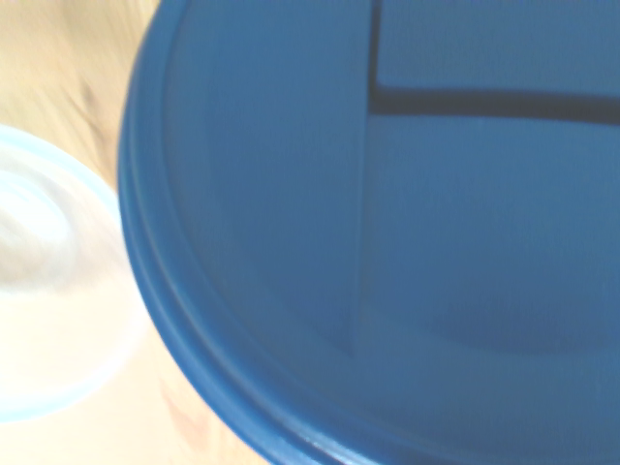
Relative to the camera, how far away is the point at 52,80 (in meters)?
0.343

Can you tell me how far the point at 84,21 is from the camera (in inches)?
13.23
